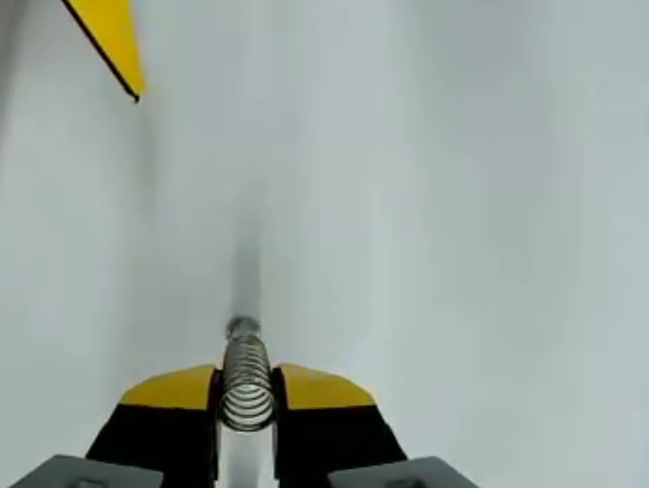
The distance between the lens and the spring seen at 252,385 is 0.109 m.
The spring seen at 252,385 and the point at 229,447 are 0.095 m apart.
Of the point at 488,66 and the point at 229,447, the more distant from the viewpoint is the point at 488,66.
